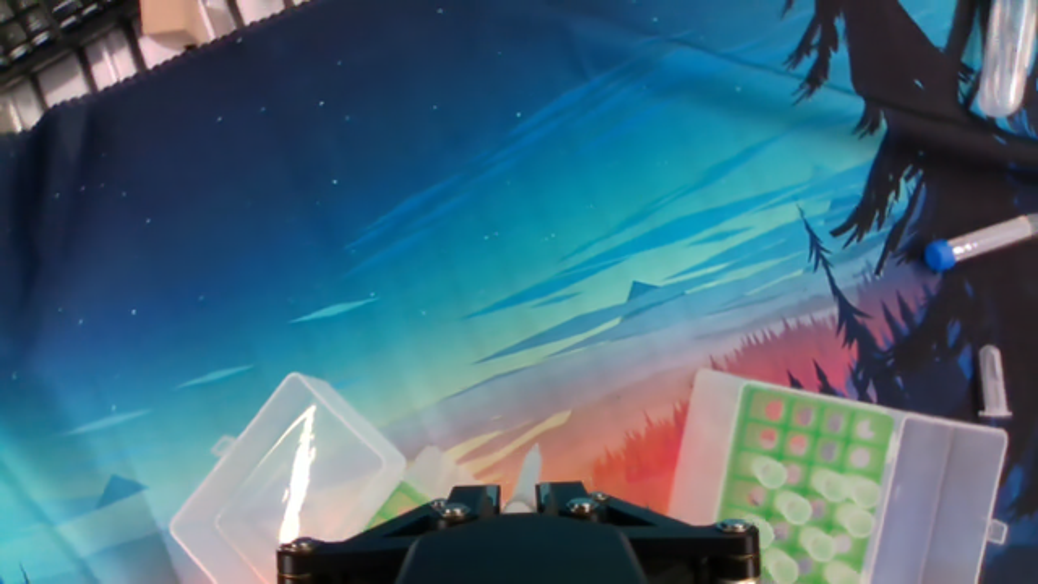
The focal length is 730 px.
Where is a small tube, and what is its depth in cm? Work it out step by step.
Position in the image: (993, 380)
Opposite edges: (995, 347), (995, 417)
Apparent span = 417 - 347 = 70 px
Physical span ≈ 5.2 cm
Distance from the camera = focal length * physical span / apparent span = 730 * 5.2 / 70 = 54.2 cm
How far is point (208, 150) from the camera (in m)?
0.552
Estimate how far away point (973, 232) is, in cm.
54.7
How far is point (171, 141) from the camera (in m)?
0.552
